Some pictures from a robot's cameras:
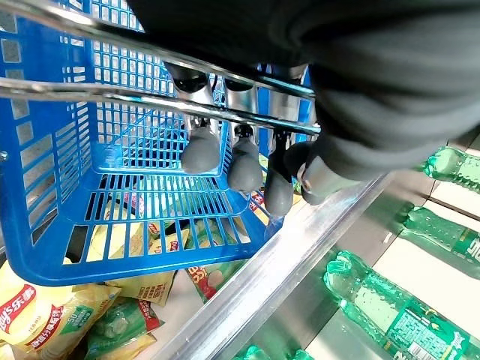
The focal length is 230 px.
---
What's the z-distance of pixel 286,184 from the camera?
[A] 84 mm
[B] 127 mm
B
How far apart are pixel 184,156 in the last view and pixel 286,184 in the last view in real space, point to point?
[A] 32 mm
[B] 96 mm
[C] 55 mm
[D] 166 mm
C
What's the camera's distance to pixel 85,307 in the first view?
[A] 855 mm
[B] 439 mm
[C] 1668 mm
B
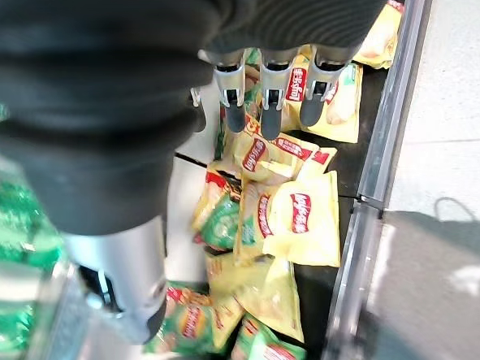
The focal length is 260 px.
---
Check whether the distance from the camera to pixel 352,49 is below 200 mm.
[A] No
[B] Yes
B
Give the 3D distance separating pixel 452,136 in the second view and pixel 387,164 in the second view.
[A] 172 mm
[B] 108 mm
B
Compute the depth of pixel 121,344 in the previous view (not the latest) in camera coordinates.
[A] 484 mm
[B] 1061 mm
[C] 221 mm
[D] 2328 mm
A
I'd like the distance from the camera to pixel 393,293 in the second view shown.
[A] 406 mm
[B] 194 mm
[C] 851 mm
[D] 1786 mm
A
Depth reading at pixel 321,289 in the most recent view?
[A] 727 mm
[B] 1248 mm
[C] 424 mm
C
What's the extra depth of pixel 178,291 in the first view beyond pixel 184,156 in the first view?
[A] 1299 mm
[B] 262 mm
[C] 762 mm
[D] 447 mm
D
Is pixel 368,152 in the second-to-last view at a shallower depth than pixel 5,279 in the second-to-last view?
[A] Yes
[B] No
A
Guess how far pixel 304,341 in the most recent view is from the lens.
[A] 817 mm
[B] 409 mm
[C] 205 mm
B
